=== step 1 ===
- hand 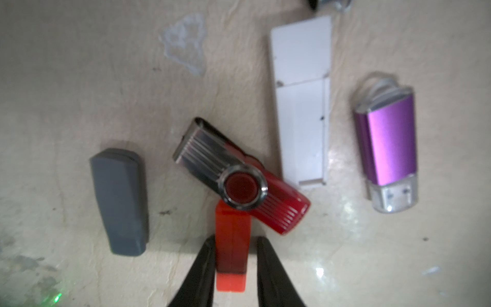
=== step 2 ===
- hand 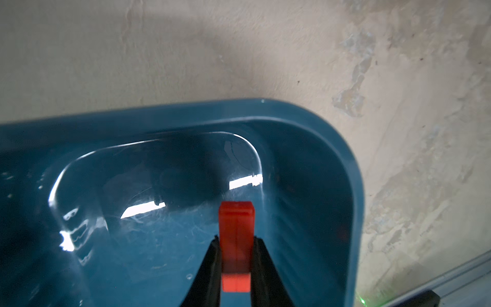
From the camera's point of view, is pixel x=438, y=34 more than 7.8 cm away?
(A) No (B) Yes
B
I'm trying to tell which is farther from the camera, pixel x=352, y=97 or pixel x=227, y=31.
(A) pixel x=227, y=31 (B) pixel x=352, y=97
B
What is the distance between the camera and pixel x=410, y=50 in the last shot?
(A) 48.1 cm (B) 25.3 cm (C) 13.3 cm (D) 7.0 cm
C
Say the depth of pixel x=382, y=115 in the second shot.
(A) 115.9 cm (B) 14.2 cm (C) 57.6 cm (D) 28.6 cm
B
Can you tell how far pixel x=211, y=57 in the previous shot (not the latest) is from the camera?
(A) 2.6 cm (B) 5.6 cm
B
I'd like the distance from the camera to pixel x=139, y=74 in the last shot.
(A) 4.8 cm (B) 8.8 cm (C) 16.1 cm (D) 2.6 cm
B
